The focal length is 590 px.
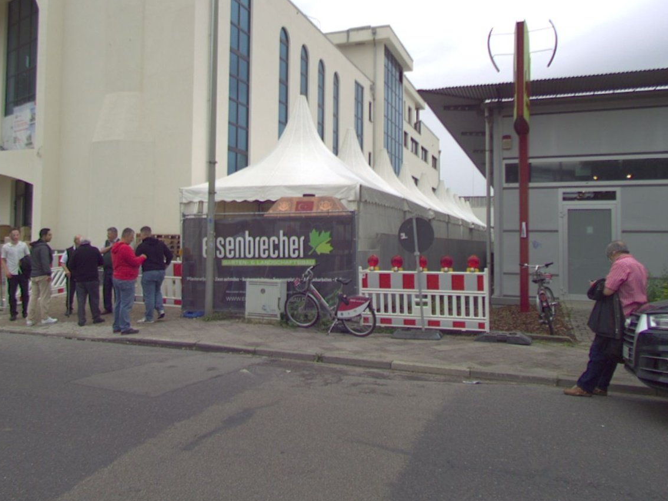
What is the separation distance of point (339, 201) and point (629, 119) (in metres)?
6.72

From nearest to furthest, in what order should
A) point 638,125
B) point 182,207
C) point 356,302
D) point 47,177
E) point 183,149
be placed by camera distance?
1. point 356,302
2. point 638,125
3. point 182,207
4. point 183,149
5. point 47,177

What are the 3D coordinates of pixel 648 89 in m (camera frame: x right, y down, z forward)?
(6.83, -3.43, 13.26)

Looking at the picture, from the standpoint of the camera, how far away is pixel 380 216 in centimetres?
1591

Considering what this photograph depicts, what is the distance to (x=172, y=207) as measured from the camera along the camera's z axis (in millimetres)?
18199

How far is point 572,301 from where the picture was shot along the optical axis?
14.1 meters

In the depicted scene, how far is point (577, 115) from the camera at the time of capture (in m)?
14.0

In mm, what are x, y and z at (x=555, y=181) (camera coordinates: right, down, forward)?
(5146, -1601, 14155)

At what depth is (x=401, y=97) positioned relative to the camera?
45034mm

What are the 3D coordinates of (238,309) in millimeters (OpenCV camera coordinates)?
(-1810, 1087, 11027)

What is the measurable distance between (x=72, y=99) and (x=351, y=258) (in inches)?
547

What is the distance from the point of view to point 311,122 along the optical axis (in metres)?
17.1

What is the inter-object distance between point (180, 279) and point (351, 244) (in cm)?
346

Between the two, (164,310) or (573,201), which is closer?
(164,310)

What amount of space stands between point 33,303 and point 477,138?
13544 millimetres

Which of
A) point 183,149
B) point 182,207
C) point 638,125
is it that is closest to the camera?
point 638,125

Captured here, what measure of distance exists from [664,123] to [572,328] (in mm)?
5674

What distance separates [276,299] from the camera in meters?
10.5

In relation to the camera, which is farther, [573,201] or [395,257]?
[395,257]

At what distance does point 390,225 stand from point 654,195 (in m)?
6.48

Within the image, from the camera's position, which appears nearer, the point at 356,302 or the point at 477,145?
the point at 356,302

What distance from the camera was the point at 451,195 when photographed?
46383 mm

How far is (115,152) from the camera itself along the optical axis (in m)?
18.0
